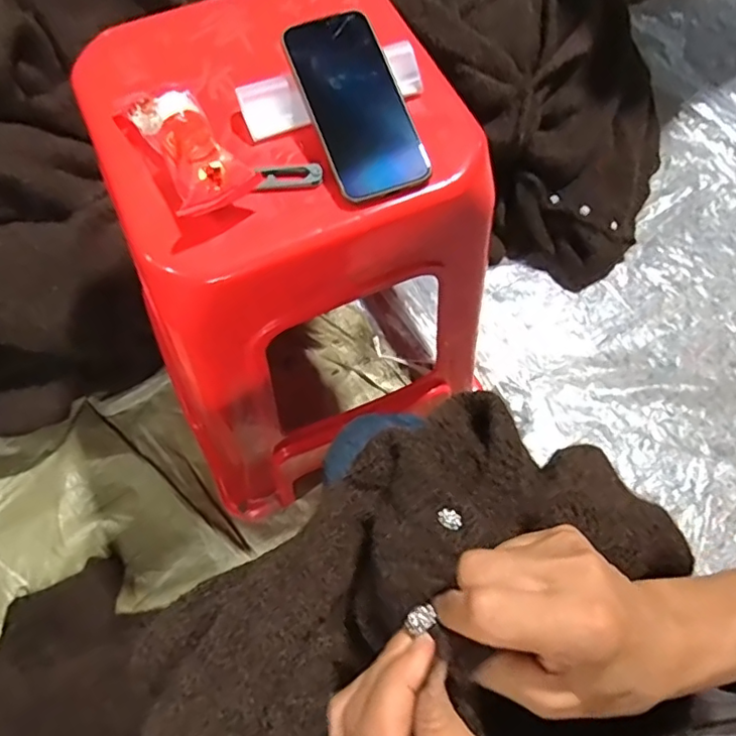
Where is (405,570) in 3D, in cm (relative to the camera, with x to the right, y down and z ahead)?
(2.0, 10.8, 31.3)

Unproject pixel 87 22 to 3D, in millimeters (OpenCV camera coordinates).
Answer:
(-359, -441, 756)

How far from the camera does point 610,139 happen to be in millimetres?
979

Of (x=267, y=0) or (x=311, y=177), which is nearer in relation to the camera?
(x=311, y=177)

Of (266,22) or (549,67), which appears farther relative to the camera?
(549,67)

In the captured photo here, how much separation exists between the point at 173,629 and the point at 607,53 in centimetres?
102.7

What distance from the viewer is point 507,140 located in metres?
0.879

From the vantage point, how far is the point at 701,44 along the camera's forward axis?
130.8 cm

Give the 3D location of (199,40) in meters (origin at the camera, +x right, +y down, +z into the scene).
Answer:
(-0.154, -0.299, 0.541)

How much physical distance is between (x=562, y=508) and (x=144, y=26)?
54.1 cm

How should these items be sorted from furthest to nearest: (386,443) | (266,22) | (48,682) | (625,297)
1. (625,297)
2. (48,682)
3. (266,22)
4. (386,443)

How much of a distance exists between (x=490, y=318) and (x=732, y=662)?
0.748m

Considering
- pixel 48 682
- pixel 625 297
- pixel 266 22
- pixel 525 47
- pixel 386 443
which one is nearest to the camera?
pixel 386 443

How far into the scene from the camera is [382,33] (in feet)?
1.812

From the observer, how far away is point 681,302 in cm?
102.4

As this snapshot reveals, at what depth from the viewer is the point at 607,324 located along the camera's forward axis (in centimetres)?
99.8

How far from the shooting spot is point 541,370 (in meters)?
0.943

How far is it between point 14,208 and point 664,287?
3.310 feet

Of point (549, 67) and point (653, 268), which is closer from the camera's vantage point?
point (549, 67)

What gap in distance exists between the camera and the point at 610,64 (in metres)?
0.966

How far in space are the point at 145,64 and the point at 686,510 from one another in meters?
0.893

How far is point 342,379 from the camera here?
3.013 feet

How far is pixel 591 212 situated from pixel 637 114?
0.211 meters
